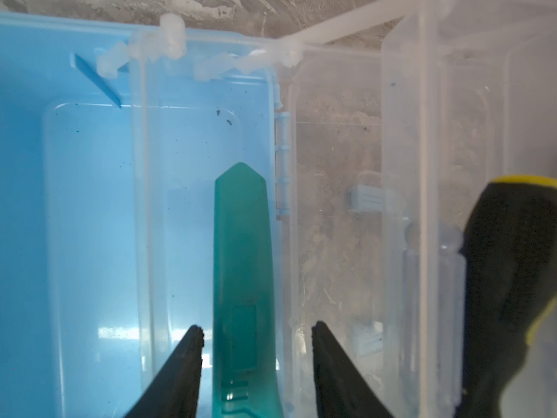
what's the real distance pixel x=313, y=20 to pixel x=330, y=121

0.078 m

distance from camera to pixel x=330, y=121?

0.202 m

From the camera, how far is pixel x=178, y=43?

0.081 m

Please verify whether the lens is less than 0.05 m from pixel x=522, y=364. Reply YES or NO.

NO

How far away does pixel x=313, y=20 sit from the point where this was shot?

0.195 m

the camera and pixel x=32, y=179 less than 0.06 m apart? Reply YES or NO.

NO

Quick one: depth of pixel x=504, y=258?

0.083 m

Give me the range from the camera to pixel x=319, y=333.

0.089 m

